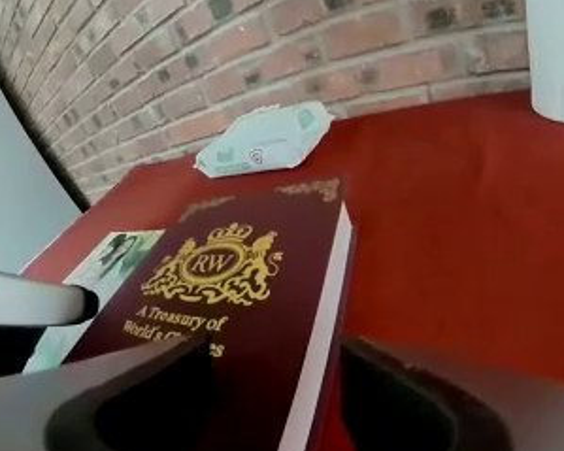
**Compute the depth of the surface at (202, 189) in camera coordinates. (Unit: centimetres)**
40.1 cm

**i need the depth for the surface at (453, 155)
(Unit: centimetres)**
23.8 cm

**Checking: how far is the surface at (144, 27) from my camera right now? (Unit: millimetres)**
431 mm

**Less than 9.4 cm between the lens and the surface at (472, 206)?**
no

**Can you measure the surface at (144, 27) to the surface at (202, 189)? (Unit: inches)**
13.9 in

